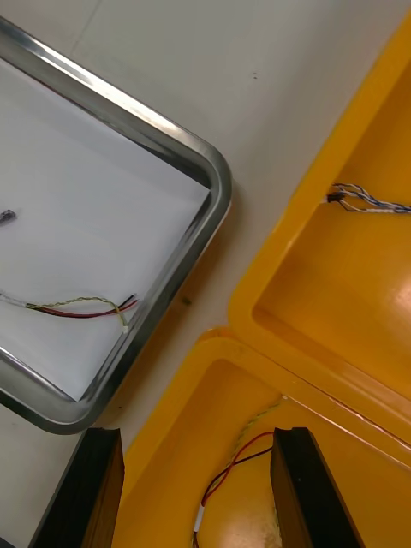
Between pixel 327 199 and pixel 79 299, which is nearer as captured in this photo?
pixel 327 199

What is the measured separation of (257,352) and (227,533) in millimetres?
192

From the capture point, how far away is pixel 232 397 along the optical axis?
285 millimetres

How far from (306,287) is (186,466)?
0.18m

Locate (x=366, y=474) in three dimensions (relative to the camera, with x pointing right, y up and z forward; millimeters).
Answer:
(142, -170, 282)

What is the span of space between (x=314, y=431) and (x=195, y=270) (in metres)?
0.17

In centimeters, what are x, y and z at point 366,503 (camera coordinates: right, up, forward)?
(14.3, -19.6, 28.4)

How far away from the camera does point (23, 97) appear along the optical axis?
27.8 cm

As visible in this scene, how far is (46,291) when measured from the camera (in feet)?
0.94

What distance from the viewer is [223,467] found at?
0.950 ft

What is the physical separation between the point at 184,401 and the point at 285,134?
0.715 ft

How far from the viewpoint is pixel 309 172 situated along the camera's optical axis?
0.684 ft

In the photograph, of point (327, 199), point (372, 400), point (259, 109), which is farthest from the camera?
point (259, 109)

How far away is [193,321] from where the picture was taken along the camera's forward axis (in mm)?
285

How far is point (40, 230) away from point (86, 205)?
45 millimetres

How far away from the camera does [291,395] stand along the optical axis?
218 mm

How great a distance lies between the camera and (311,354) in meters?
0.23

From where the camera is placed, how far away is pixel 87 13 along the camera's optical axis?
273mm

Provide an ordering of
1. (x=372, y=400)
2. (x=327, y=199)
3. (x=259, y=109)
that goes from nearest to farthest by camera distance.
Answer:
(x=372, y=400) → (x=327, y=199) → (x=259, y=109)

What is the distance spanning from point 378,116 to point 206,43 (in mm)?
149

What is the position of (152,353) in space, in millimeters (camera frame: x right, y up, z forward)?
(-39, -68, 289)
